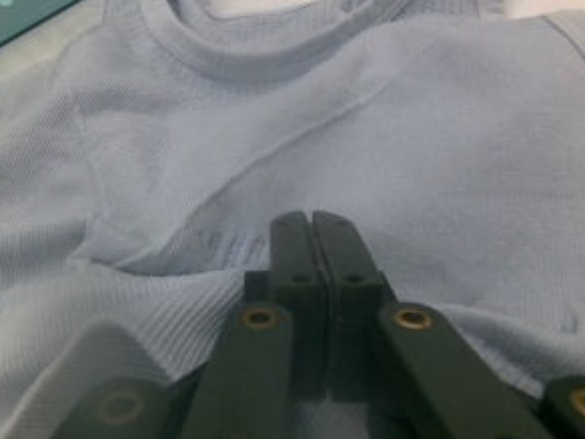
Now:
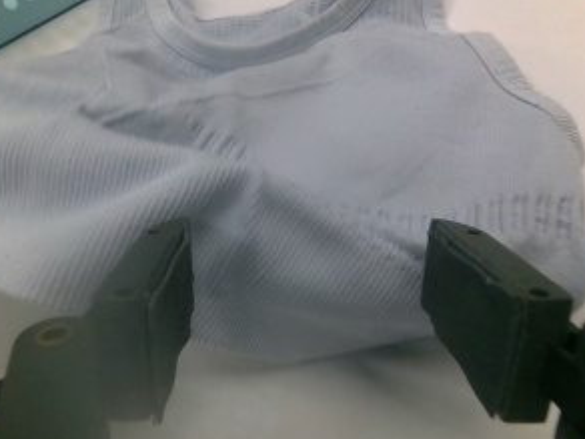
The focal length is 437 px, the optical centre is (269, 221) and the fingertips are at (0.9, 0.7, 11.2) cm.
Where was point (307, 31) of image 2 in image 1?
[338, 31]
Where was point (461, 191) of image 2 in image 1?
[580, 280]
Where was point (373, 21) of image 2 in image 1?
[417, 16]
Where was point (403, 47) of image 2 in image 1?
[463, 41]
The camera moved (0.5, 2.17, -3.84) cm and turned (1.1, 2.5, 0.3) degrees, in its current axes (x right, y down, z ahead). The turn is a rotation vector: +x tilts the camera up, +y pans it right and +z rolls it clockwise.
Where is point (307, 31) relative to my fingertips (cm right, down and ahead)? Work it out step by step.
Same point in image 1: (338, 31)
Lens distortion: small
Without the rotation = (338, 31) rotated by (-1.1, -2.5, -0.3) degrees = (317, 42)
Shift in y = 42 - 31 = 11 px
Pixels from centre = 42 - 221 = -179 px
Depth = (focal length × move down - pixels from centre × move ahead) / shift = (437 × 2.17 - (-179) × (-3.84)) / 11 = (948.29 - 687.36) / 11 = 260.93 / 11 = 23.7 cm
Right of the camera = (x - centre x) × depth / focal length = (307 - 269) × 23.7 / 437 = 2.1 cm
Down from the camera = (y - centre y) × depth / focal length = (31 - 221) × 23.7 / 437 = -10.3 cm
Offset = (right, down, depth) - fingertips = (2.1, -10.3, 23.7) - (0.9, 0.7, 11.2) = (1.2, -11.0, 12.5) cm
Between the fingers? no
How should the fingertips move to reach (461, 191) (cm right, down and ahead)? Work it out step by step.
Same point in image 1: (580, 280)
Lens distortion: small
Without the rotation = (580, 280) rotated by (-1.1, -2.5, -0.3) degrees = (553, 285)
Shift in y = 285 - 191 = 94 px
Pixels from centre = 285 - 221 = 64 px
Depth = (focal length × move down - pixels from centre × move ahead) / shift = (437 × 2.17 - 64 × (-3.84)) / 94 = (948.29 - (-245.76)) / 94 = 1194.05 / 94 = 12.7 cm
Right of the camera = (x - centre x) × depth / focal length = (461 - 269) × 12.7 / 437 = 5.6 cm
Down from the camera = (y - centre y) × depth / focal length = (191 - 221) × 12.7 / 437 = -0.9 cm
Offset = (right, down, depth) - fingertips = (5.6, -0.9, 12.7) - (0.9, 0.7, 11.2) = (4.7, -1.6, 1.5) cm
Between the fingers? no
